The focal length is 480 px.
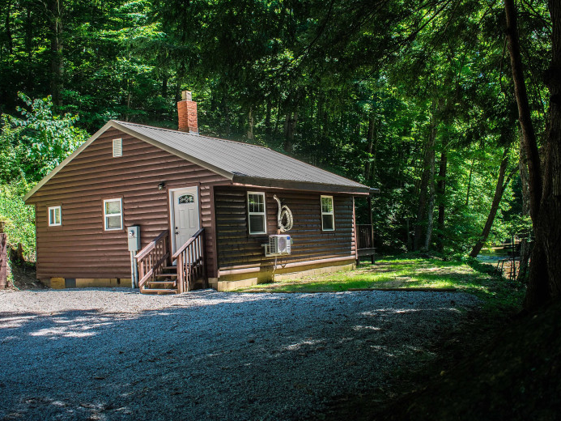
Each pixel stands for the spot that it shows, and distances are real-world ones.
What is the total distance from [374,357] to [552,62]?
322cm

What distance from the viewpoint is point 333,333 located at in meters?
6.30

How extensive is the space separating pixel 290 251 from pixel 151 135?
5149 mm

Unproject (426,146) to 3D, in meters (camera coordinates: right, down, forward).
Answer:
(7.95, -3.47, 26.53)

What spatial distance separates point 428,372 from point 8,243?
15.1 meters

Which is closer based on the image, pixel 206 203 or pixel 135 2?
pixel 206 203

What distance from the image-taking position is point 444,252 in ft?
87.4

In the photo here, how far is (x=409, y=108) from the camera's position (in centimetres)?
2644

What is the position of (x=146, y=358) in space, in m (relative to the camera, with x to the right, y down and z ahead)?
(-1.56, 1.71, 5.53)

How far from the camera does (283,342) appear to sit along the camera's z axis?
236 inches

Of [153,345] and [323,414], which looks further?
[153,345]

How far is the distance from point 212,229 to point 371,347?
7075 mm

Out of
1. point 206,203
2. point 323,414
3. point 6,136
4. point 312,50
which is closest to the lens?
point 323,414

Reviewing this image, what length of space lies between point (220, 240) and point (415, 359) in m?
7.63

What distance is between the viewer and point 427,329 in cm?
640

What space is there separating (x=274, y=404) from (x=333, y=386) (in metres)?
0.66

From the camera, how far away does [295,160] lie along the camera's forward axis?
19.7 m

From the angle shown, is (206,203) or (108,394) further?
(206,203)

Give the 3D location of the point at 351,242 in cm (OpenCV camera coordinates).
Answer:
(267, 120, 1815)

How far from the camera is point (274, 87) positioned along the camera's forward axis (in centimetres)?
727

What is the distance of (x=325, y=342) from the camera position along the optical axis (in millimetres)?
5804

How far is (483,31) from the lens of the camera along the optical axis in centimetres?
847

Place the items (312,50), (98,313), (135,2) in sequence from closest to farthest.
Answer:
(312,50) → (98,313) → (135,2)
